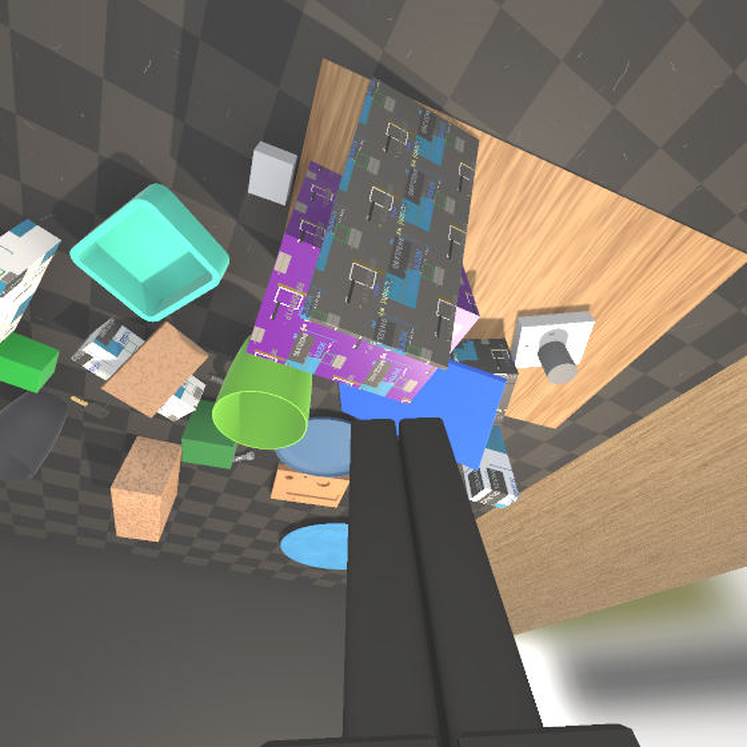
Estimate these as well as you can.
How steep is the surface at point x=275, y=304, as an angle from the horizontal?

0 degrees

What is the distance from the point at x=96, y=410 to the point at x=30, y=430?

7 cm

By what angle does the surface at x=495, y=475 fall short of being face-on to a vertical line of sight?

90 degrees

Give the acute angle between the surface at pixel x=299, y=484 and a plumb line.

86 degrees

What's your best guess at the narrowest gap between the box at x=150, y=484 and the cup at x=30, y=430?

8 cm

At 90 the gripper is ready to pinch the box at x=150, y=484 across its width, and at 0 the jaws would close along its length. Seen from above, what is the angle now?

68 degrees

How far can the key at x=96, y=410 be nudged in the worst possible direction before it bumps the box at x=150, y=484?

5 cm

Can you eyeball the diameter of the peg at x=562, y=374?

3 cm

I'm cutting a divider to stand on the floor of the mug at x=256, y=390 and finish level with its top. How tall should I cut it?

9 cm

